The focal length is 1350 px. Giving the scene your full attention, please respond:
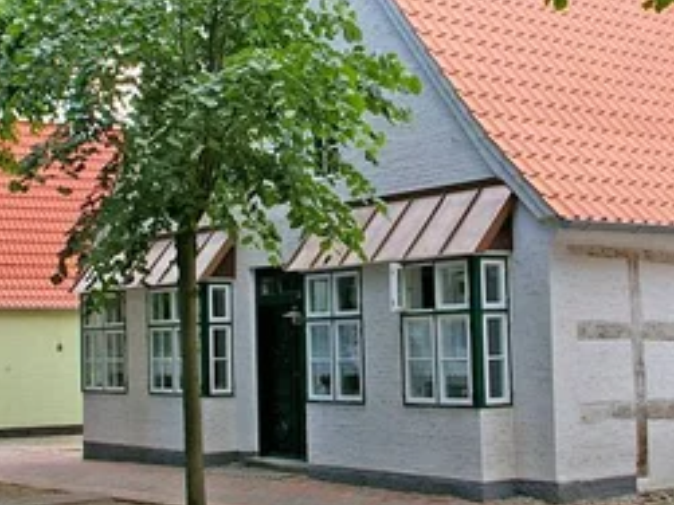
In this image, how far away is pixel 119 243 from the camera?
1341 cm

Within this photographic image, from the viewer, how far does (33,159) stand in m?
13.9

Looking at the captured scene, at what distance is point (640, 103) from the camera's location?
59.8 feet

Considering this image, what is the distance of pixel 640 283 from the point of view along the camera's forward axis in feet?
53.6

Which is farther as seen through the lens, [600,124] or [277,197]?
[600,124]

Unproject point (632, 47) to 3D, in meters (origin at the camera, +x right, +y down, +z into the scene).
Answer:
(4.28, -2.98, 19.49)

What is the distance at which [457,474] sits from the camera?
15.9 meters

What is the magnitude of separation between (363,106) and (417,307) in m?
4.04

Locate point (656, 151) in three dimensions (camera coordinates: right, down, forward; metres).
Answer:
(4.11, -1.30, 17.38)

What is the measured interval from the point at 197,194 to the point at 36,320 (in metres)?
17.5

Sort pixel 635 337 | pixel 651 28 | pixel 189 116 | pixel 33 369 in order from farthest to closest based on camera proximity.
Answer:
pixel 33 369 > pixel 651 28 > pixel 635 337 > pixel 189 116

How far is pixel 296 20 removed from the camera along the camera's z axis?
13576mm

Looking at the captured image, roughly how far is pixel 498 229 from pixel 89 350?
34.9 ft

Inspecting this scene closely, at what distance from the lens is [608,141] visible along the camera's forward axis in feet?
55.8

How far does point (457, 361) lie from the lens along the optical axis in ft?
52.8

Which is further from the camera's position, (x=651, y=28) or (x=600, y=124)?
(x=651, y=28)

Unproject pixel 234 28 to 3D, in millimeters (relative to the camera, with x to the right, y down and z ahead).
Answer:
(-1033, -2271, 13573)

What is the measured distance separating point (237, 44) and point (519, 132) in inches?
163

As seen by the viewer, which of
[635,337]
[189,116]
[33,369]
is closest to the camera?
[189,116]

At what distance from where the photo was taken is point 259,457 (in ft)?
66.1

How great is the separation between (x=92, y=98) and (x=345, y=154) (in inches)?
227

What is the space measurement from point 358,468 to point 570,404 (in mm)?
3317

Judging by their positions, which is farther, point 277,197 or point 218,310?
point 218,310
